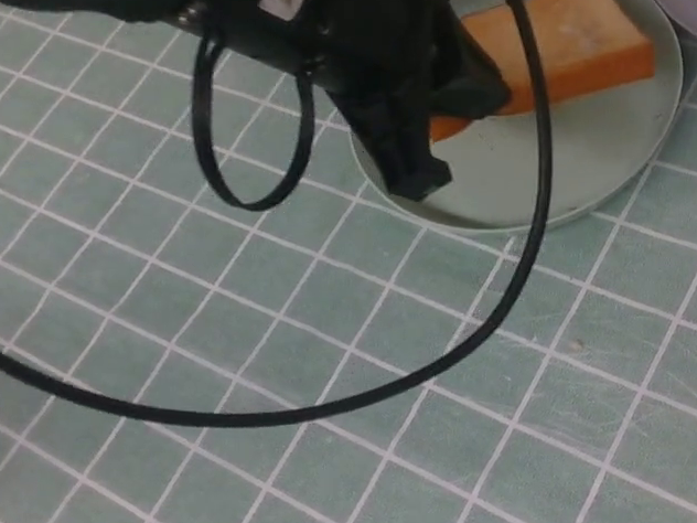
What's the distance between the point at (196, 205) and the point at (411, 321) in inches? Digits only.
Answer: 6.6
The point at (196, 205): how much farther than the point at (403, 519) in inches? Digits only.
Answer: 5.6
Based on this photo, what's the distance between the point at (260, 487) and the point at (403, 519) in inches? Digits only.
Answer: 3.0
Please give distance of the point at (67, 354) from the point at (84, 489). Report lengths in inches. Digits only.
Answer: 3.3
